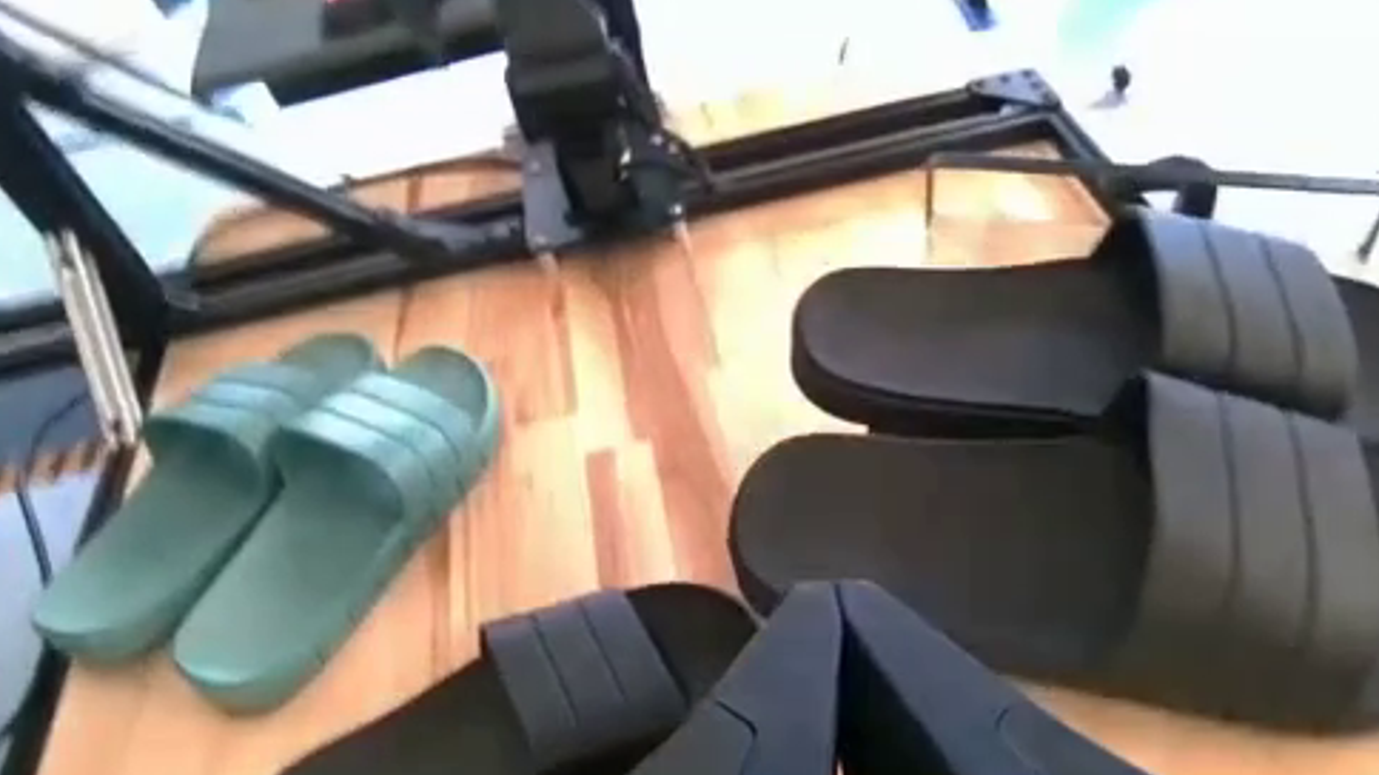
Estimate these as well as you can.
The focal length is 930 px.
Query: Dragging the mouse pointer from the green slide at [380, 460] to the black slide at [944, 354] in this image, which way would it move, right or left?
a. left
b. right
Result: b
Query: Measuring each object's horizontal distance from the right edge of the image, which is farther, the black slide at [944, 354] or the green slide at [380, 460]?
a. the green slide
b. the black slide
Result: a
